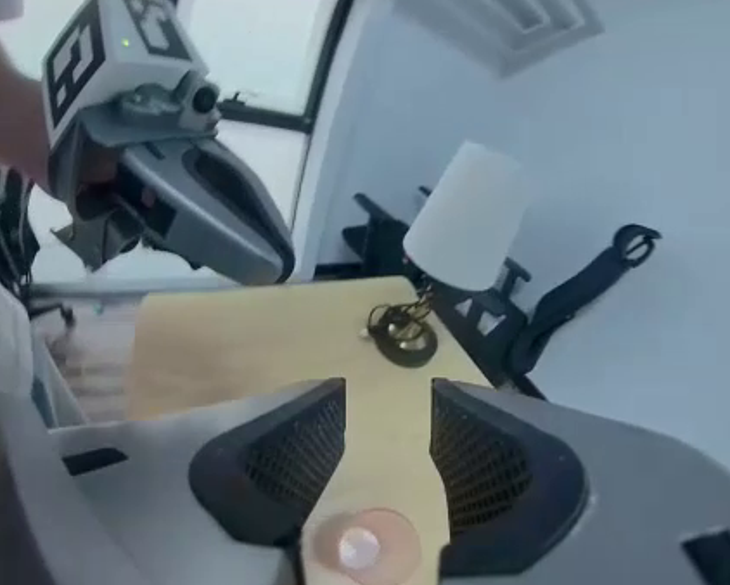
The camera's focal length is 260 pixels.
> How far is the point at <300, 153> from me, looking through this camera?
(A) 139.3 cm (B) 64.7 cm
A
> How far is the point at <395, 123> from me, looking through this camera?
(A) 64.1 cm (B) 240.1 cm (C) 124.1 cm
C
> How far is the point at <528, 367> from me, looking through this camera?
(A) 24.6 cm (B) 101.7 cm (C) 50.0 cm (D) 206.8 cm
B
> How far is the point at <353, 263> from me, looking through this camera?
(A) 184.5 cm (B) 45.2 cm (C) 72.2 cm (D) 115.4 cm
A
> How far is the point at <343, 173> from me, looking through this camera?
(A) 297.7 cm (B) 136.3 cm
B
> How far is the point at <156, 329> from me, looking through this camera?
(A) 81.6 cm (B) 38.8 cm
B
